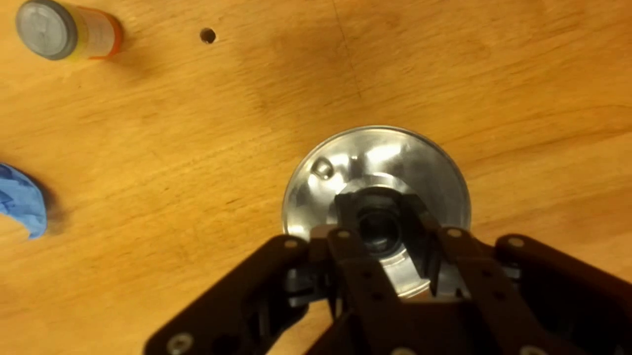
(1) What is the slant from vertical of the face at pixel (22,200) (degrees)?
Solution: Roughly 62 deg.
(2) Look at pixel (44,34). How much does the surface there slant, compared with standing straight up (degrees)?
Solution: Roughly 87 deg.
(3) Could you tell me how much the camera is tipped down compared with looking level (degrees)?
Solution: Roughly 72 deg.
